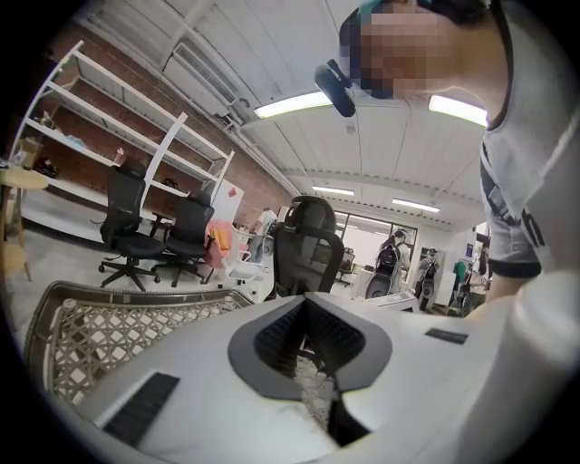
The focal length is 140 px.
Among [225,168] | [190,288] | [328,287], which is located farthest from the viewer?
[225,168]

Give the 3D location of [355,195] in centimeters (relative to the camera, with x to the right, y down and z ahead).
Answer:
(178.6, -103.2, 377.5)

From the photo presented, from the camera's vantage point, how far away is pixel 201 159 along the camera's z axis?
76.51 inches

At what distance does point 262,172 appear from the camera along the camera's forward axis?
327.6cm

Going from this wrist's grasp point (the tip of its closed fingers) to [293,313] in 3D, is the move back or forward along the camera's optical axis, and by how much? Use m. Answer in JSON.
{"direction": "back", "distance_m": 0.028}

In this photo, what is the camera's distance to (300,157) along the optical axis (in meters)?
2.941

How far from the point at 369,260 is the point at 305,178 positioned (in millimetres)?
3090

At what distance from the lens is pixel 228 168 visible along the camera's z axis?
97.62 inches

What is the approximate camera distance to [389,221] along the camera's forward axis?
3793 mm

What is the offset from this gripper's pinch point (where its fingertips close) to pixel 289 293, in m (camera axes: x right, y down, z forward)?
(-0.035, 0.244, 0.498)

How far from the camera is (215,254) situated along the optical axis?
59.27 inches

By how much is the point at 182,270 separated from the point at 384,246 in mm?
2683

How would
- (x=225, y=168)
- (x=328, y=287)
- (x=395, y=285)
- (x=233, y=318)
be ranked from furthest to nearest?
1. (x=225, y=168)
2. (x=395, y=285)
3. (x=328, y=287)
4. (x=233, y=318)

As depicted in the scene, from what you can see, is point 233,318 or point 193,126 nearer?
point 233,318

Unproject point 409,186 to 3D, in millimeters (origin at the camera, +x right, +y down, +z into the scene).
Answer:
(2427, -938, 2337)

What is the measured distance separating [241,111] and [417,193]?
3.768m

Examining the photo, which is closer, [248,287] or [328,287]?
[328,287]

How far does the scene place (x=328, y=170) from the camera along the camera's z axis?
10.279 ft

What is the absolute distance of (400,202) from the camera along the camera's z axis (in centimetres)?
255.4

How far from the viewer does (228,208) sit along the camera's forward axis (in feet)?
7.065

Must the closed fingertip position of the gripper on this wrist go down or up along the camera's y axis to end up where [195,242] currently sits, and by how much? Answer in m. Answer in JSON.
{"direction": "down", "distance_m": 0.100}

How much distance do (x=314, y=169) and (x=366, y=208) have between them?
7.077 ft

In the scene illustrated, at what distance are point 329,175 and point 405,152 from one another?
178.9cm

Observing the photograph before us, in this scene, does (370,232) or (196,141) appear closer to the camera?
(196,141)

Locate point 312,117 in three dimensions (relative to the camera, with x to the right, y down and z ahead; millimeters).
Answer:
(261, -1743, 1744)

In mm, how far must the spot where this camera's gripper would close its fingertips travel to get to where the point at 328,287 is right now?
419

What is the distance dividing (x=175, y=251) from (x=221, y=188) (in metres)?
1.222
